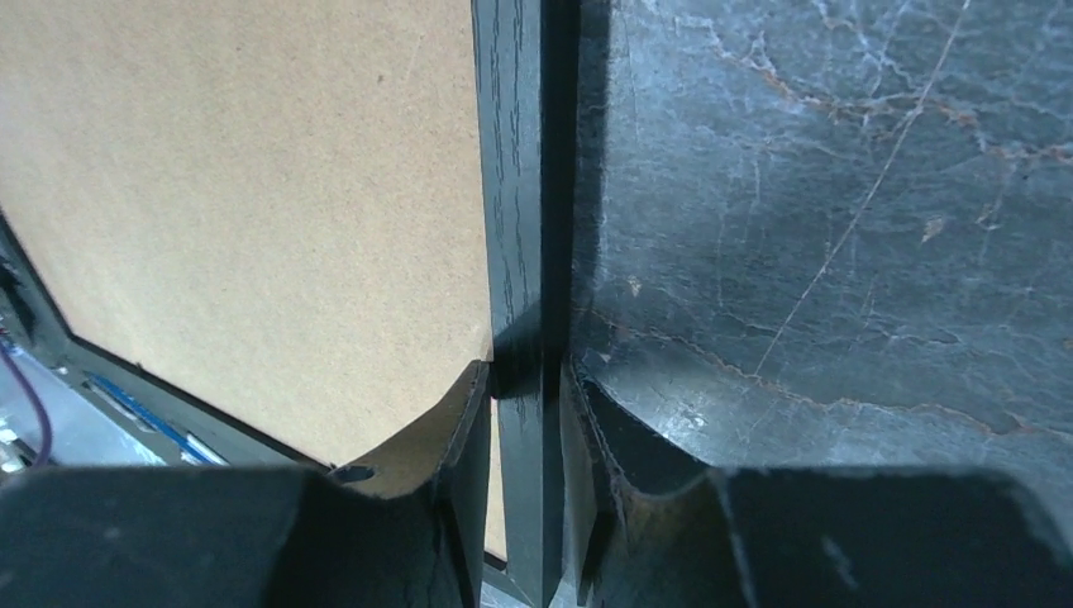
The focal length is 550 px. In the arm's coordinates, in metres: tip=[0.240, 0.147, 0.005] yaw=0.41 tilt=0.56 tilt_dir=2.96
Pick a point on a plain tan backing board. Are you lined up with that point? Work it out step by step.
Plain tan backing board: at (239, 164)
Going straight down, the gripper lands at: (528, 367)
Offset right in the picture ≈ -0.095 m
Offset up in the picture ≈ 0.042 m
Picture right, in the arm's axes = (cos(yaw), sin(yaw)) = (cos(0.41), sin(0.41)) = (0.917, 0.399)
Picture up, in the arm's axes = (-sin(yaw), cos(yaw)) = (-0.399, 0.917)
Move = offset right × picture right + offset up × picture up = -0.095 × (0.917, 0.399) + 0.042 × (-0.399, 0.917) = (-0.104, 0.001) m
Goal = tip + move = (0.240, 0.147) + (-0.104, 0.001) = (0.136, 0.148) m
Distance to move = √((-0.104)² + 0.001²) = 0.104 m
Lined up (within 0.02 m)? 0.104 ≥ 0.02, so no
